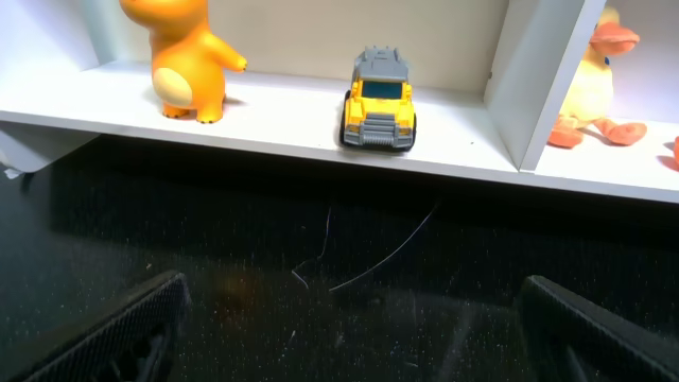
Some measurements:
To drag the yellow plush duck away from the yellow truck, should I pull it leftward in the picture?

No

If this photo were rotated 360 degrees, which side would the yellow plush duck be on, right or left?

Right

For someone opposite the camera, to bring the yellow truck closer to the orange toy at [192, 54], should I say move it to your right or left?

Right

